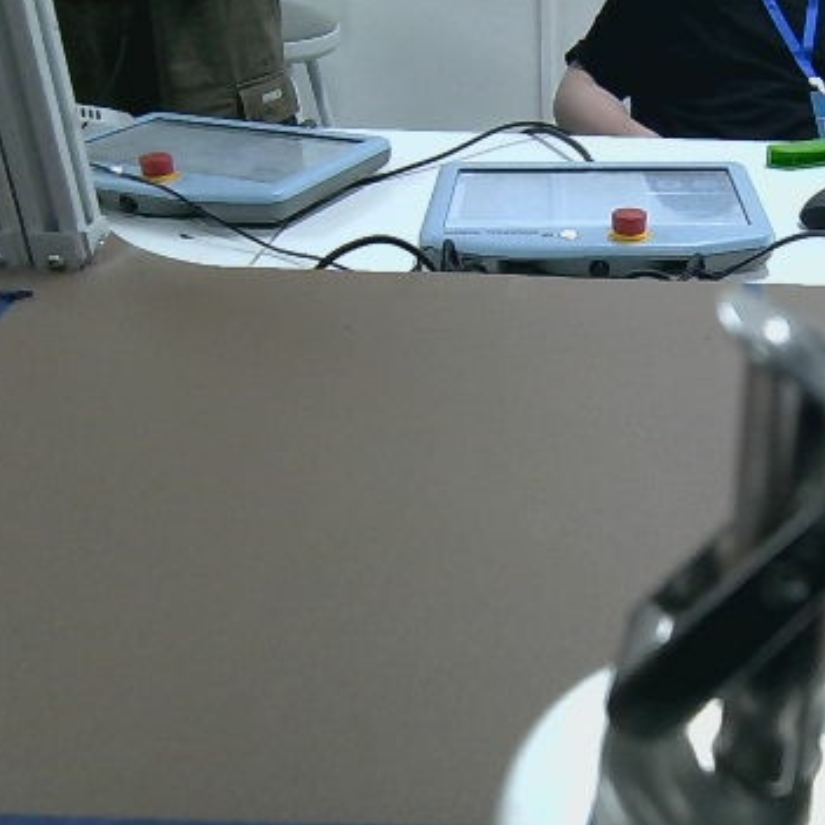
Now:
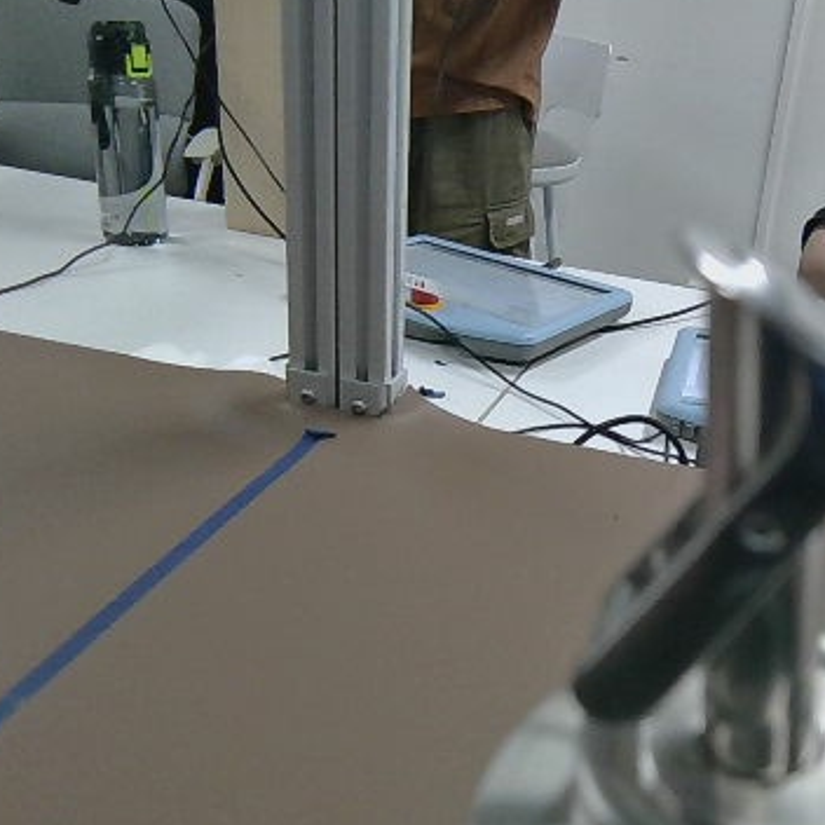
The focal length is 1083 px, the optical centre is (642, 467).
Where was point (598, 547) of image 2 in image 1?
[330, 355]
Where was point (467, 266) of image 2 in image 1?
[204, 135]
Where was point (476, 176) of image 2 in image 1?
[216, 51]
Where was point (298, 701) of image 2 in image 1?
out of view
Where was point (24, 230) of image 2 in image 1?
out of view
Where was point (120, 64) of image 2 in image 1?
out of view
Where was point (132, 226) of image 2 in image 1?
out of view
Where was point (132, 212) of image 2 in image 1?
out of view
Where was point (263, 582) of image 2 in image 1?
out of view
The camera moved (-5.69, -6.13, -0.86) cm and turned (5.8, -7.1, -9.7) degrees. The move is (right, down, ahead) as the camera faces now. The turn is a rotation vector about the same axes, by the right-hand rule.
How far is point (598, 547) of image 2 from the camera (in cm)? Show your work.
Match in image 1: (330, 355)
Lens distortion: small
Corrected for the turn = (330, 355) rotated by (-5.8, 7.1, 9.7) degrees = (485, 428)
Disparity in y = 428 - 547 = -119 px
Pixels from centre = 428 - 467 = -39 px
Depth = (focal length · move down - pixels from centre · move ahead) / disparity = (1083 · (-6.13) - (-39) · (-0.86)) / (-119) = (-6638.79 - 33.54) / (-119) = -6672.33 / (-119) = 56.1 cm
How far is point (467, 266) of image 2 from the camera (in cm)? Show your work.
Match in image 1: (204, 135)
Lens distortion: small
Corrected for the turn = (204, 135) rotated by (-5.8, 7.1, 9.7) degrees = (411, 208)
Disparity in y = 208 - 266 = -58 px
Pixels from centre = 208 - 467 = -259 px
Depth = (focal length · move down - pixels from centre · move ahead) / disparity = (1083 · (-6.13) - (-259) · (-0.86)) / (-58) = (-6638.79 - 222.74) / (-58) = -6861.53 / (-58) = 118.3 cm
